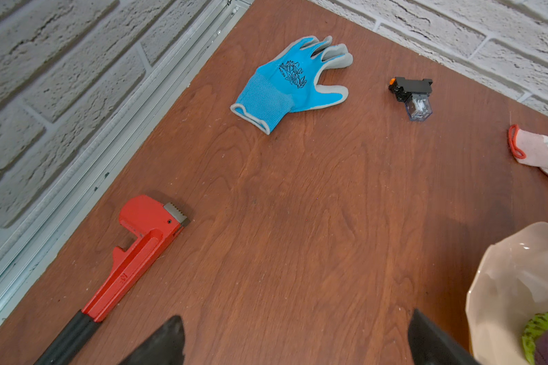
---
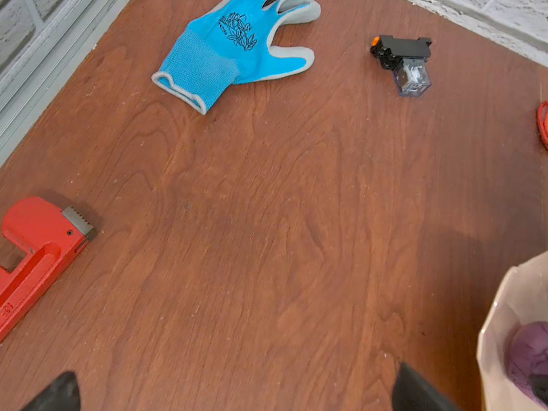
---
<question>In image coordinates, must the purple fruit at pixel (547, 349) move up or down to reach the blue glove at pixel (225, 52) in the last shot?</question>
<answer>up</answer>
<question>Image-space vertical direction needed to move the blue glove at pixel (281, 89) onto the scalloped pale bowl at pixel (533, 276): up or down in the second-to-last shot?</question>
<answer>down</answer>
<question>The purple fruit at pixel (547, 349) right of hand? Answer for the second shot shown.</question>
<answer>yep</answer>
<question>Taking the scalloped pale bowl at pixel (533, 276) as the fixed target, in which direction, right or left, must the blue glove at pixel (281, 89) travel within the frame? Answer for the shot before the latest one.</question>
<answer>right</answer>
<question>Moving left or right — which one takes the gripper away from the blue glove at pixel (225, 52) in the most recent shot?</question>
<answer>right</answer>
